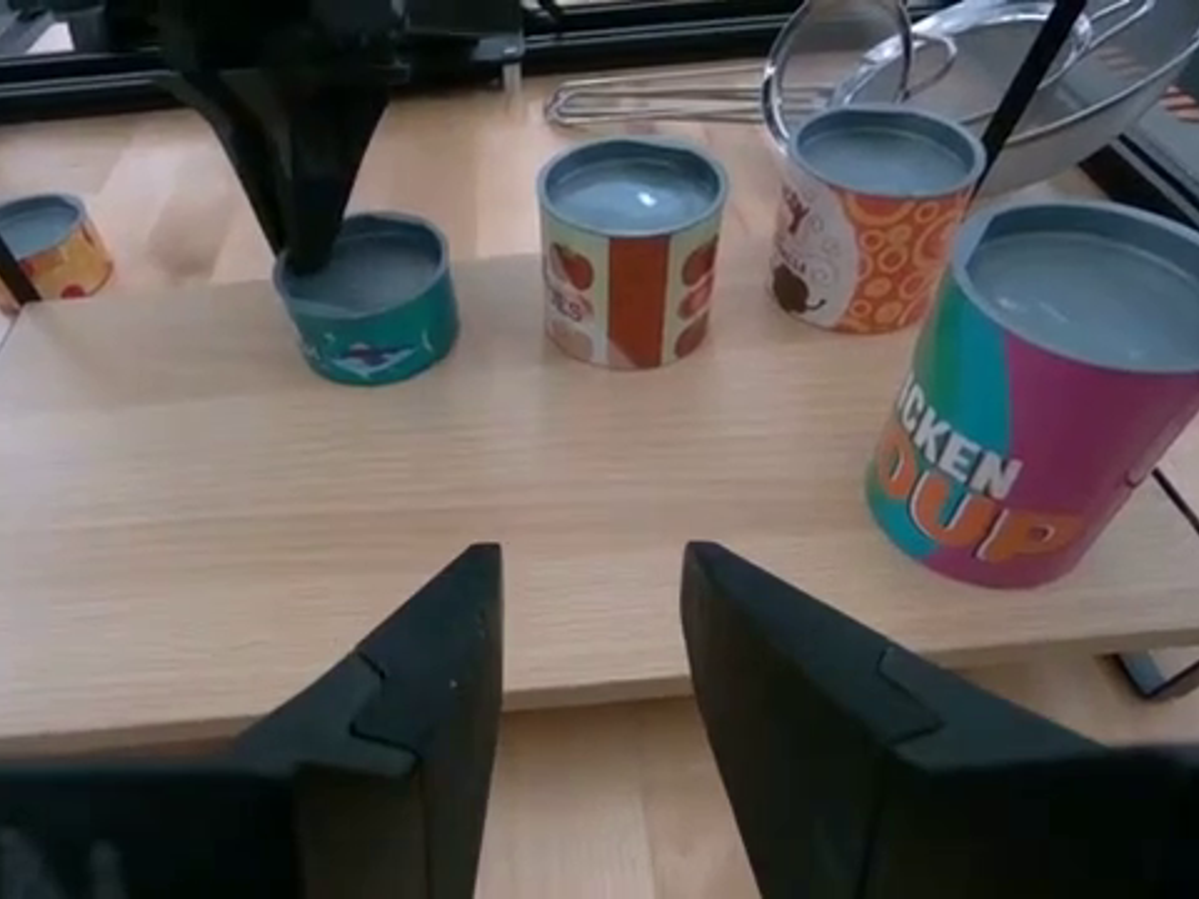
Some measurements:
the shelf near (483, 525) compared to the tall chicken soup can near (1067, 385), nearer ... tall chicken soup can
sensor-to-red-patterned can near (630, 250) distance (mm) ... 258
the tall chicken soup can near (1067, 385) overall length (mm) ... 104
